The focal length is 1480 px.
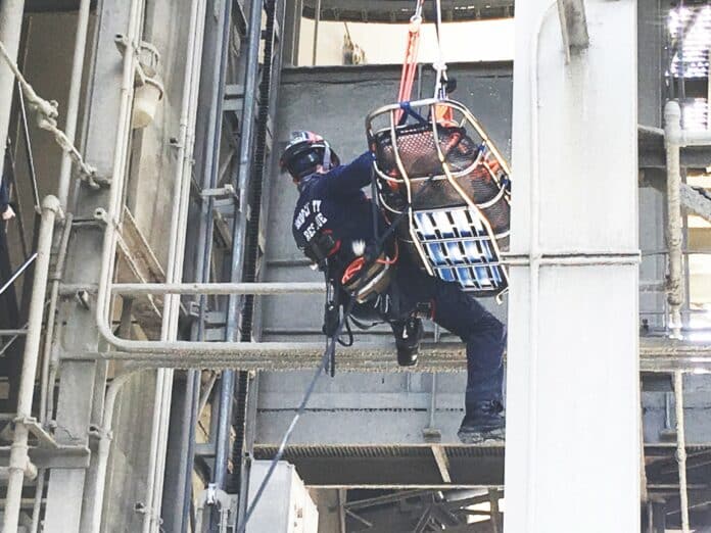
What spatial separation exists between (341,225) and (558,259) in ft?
9.18

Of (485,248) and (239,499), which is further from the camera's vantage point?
(239,499)

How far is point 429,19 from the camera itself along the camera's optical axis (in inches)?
827

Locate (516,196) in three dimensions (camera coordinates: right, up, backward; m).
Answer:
(0.80, 0.35, -7.32)

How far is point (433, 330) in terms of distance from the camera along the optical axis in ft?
56.8

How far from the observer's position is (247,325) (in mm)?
15266

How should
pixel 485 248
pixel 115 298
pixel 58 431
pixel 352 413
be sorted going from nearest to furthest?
pixel 485 248 → pixel 58 431 → pixel 115 298 → pixel 352 413

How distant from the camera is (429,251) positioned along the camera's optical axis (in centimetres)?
942

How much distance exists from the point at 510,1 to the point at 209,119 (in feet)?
22.1

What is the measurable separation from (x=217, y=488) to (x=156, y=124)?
3.61 metres

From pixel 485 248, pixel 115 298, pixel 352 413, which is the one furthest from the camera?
pixel 352 413

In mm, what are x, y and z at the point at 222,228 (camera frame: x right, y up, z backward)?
(-1421, 408, -15766)

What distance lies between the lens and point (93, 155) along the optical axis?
11.9 m

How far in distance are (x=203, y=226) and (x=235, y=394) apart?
2136 millimetres

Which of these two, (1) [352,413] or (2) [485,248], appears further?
(1) [352,413]

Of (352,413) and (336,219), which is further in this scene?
(352,413)

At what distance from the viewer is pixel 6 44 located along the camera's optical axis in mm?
10711

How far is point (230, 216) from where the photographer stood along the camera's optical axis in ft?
51.2

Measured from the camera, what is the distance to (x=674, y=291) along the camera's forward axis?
33.9 ft

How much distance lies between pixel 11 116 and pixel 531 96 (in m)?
8.84

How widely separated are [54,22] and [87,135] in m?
4.04

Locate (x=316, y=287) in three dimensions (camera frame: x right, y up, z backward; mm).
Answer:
(-276, -147, -10367)

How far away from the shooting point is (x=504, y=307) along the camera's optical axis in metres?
17.5
